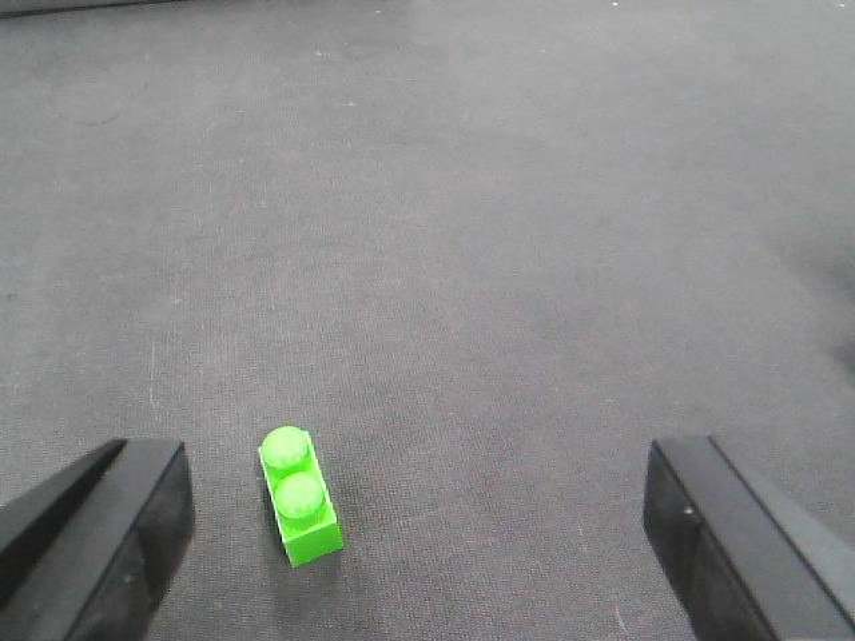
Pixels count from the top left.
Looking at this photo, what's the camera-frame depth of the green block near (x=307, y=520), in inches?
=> 14.2
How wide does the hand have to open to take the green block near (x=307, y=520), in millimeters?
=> 30
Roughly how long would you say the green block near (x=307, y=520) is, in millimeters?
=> 77
